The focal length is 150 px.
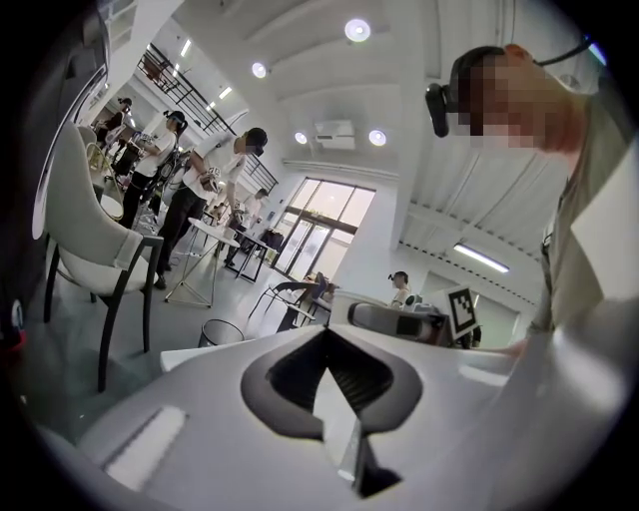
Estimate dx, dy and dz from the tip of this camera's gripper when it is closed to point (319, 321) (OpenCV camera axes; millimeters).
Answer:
(-71, 1079, 2287)

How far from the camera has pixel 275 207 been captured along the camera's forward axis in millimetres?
5832

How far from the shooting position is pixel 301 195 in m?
5.957

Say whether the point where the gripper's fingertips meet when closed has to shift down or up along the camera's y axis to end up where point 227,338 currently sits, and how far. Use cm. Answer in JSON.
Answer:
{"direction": "down", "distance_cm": 41.4}

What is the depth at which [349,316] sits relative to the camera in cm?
15.0

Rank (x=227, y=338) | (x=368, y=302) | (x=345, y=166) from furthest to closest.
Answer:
(x=345, y=166)
(x=227, y=338)
(x=368, y=302)

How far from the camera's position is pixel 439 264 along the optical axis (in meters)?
3.471

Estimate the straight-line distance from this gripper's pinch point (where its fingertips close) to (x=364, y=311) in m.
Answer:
0.049

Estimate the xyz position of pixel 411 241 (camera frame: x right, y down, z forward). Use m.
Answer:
(2.279, -0.338, 3.543)

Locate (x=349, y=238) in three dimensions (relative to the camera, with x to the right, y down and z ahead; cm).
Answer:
(88.2, -52.6, 484.0)

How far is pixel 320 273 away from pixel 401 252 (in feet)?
9.157

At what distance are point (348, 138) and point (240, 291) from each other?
5.139m

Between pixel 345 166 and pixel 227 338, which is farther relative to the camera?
pixel 345 166

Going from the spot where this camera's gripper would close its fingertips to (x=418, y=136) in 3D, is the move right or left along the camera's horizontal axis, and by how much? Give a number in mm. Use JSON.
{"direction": "right", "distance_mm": 915}

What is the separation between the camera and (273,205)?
231.92 inches

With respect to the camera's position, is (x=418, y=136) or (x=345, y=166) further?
(x=345, y=166)

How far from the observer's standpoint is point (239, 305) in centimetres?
156.8

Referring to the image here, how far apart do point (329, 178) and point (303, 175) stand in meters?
1.258

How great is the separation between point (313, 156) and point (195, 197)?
549.4cm

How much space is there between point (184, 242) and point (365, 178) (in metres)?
5.605

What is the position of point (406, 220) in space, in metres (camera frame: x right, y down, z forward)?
(1.752, -0.713, 2.881)

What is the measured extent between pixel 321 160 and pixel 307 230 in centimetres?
284.9

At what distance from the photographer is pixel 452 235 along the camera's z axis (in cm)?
231.0

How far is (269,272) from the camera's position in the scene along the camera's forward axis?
4106 millimetres

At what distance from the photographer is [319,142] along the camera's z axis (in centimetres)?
468.7

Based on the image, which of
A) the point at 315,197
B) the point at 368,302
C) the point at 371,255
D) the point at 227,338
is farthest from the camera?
the point at 315,197

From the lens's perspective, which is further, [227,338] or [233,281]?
[233,281]
